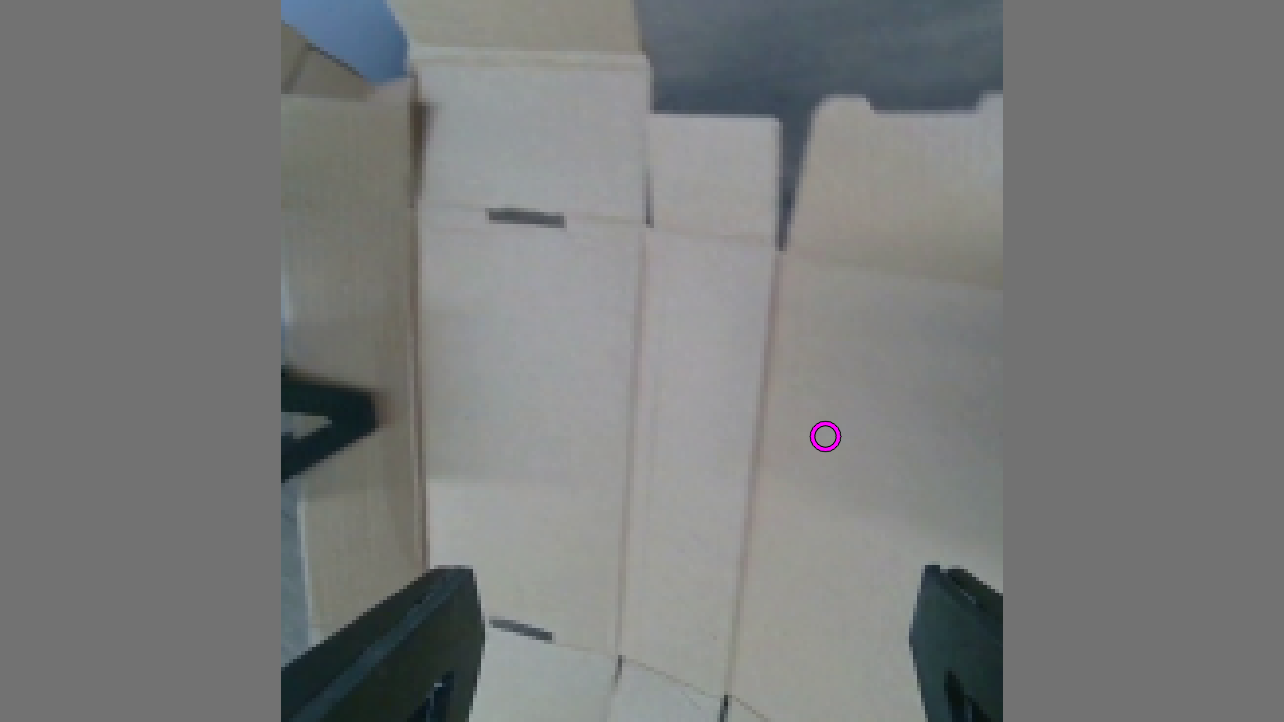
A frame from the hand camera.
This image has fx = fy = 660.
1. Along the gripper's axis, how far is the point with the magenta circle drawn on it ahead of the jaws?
Around 114 mm
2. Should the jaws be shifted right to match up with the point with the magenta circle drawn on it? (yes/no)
Yes
